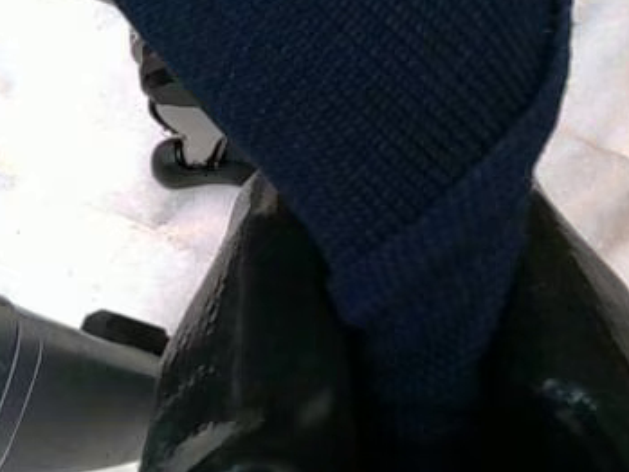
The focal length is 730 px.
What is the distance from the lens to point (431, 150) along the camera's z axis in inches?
2.23

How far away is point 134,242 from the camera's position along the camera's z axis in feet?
2.712

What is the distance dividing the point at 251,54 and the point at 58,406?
29.9cm

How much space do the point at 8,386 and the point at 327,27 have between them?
282 millimetres

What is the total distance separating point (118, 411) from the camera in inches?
14.28

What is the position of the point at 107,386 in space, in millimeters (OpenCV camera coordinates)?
(-102, 74, 358)

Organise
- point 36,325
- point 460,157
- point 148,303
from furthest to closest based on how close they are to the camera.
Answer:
1. point 148,303
2. point 36,325
3. point 460,157

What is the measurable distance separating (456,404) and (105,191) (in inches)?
32.52

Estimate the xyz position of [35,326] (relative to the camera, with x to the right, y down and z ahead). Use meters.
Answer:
(-0.125, 0.041, 0.326)

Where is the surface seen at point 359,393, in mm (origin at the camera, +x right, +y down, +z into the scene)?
(4, 13, 61)

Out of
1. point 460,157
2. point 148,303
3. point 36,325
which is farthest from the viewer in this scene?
point 148,303

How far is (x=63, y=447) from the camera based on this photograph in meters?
0.332

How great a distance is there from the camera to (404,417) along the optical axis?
61 mm

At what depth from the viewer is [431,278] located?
5.7 centimetres

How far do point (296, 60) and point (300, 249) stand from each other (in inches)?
0.67

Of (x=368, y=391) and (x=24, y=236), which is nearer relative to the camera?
(x=368, y=391)

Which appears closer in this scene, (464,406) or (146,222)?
(464,406)

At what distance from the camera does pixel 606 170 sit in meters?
0.827

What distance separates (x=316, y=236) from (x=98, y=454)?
335 millimetres

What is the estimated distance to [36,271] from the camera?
825 mm

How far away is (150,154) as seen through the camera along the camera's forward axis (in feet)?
2.789

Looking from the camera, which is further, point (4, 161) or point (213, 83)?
point (4, 161)
